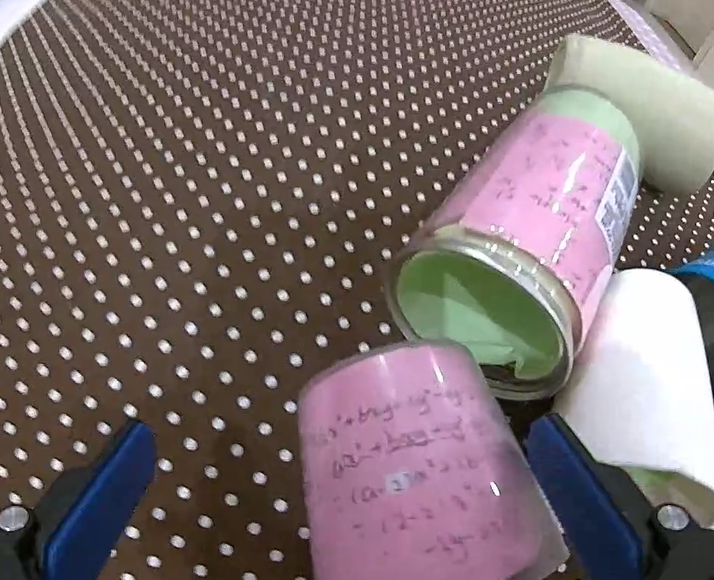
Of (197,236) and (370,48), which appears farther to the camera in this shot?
(370,48)

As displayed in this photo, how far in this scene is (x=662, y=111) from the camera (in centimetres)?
19.2

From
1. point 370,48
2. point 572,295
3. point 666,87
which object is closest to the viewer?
point 572,295

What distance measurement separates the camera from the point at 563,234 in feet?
0.408

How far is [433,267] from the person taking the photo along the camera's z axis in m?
0.137

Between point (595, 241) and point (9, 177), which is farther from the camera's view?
point (9, 177)

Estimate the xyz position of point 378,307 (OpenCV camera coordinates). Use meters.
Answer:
(0.009, 0.007, 0.178)

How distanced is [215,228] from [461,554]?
0.153 meters

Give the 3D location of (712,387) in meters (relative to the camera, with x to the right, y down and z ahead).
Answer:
(0.147, 0.039, 0.142)

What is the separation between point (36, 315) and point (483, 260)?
0.551 feet

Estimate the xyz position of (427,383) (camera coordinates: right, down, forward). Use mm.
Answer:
(18, 23, 110)

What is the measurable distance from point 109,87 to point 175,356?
17.6 centimetres

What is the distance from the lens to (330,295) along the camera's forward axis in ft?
0.580

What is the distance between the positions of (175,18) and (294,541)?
32.4 cm

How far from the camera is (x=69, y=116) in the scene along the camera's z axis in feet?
0.675

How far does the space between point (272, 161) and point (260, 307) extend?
7.6cm

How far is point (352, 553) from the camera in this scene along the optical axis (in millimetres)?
91

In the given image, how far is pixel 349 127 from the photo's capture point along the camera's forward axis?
0.734 ft

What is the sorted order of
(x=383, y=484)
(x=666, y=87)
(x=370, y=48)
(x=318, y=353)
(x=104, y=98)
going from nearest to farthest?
(x=383, y=484) → (x=318, y=353) → (x=666, y=87) → (x=104, y=98) → (x=370, y=48)

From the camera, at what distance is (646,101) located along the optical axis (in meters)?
0.193

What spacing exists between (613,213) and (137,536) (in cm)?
19.5

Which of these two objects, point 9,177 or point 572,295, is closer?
point 572,295

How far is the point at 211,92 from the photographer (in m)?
0.225
